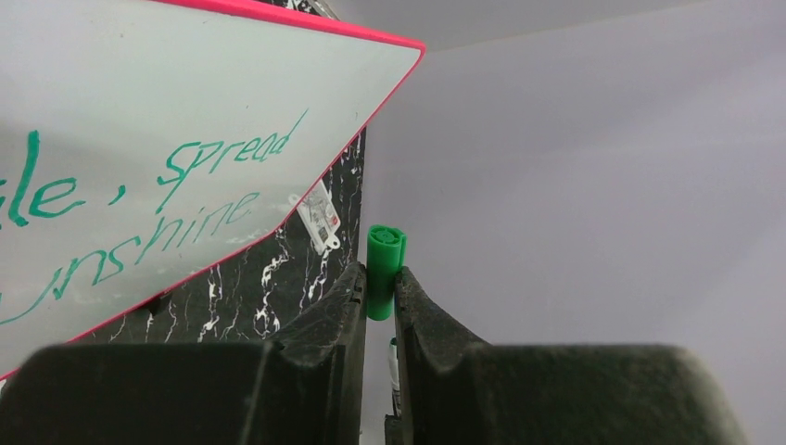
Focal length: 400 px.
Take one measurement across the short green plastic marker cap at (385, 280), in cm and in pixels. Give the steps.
True size ≈ 3.3 cm
Edges: (384, 320), (387, 227)
Apparent size = √((387 − 384)² + (320 − 227)²) = 93 px
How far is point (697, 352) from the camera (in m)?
0.540
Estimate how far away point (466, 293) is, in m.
0.689
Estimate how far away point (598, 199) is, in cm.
63.0
